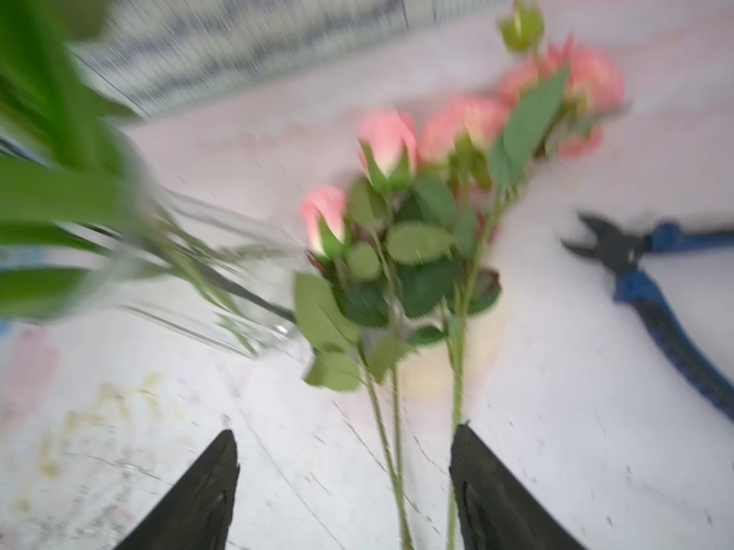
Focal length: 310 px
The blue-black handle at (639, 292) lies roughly 8 inches from the fingertips.
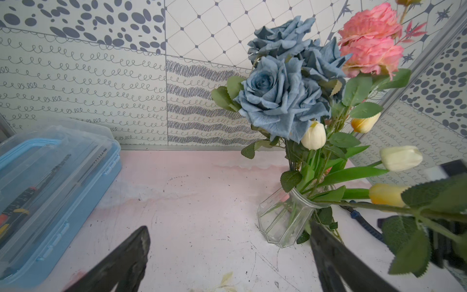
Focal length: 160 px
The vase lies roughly 11 inches from the fingertips.
